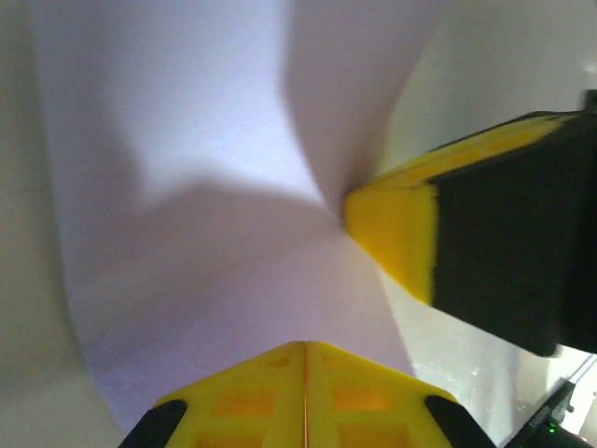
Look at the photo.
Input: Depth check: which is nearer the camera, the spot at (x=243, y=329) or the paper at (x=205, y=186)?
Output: the paper at (x=205, y=186)
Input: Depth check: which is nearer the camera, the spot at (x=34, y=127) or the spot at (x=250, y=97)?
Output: the spot at (x=34, y=127)
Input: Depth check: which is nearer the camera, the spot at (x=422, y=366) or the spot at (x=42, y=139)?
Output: the spot at (x=42, y=139)
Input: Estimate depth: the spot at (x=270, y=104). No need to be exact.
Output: 10 cm
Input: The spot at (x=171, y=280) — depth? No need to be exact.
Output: 9 cm
